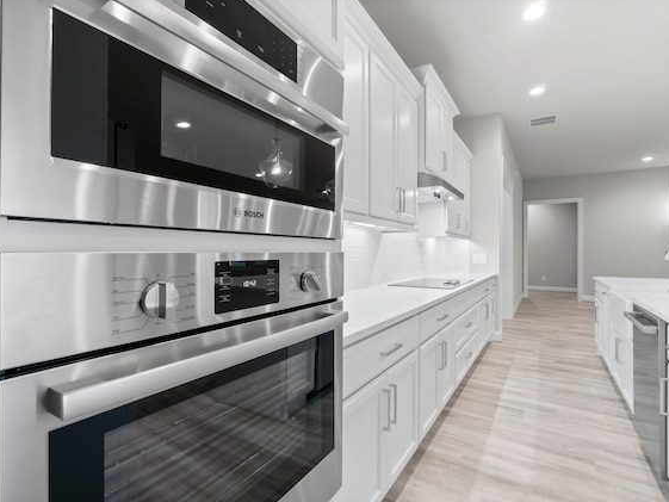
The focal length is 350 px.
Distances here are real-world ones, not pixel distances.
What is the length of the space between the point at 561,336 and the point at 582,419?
2.50 meters

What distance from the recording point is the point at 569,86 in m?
3.63

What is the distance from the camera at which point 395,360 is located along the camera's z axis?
1504 millimetres

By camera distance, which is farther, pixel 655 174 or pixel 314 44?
pixel 655 174

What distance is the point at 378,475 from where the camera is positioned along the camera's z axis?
138 cm

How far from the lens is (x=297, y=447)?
836mm

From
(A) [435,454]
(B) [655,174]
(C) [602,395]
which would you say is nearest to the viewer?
(A) [435,454]

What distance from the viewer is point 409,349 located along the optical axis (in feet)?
5.45

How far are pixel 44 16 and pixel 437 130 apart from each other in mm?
2746

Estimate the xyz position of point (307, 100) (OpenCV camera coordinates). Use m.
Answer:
(-0.06, -0.35, 0.84)

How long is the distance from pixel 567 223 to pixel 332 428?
10008 mm

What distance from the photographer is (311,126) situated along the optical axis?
2.89ft

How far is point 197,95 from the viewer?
62 centimetres

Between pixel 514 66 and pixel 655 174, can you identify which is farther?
pixel 655 174

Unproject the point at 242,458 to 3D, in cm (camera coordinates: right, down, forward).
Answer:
(-18, 40, 70)

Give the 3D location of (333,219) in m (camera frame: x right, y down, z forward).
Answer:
(0.00, -0.08, 0.97)

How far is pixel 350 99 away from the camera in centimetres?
165

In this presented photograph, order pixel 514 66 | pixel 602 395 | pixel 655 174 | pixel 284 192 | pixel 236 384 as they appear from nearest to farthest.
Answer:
pixel 236 384, pixel 284 192, pixel 602 395, pixel 514 66, pixel 655 174

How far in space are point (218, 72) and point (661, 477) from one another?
252cm

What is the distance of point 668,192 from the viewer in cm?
703

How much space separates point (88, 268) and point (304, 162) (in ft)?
1.73

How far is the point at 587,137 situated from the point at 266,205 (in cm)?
625

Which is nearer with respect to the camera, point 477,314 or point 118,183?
point 118,183
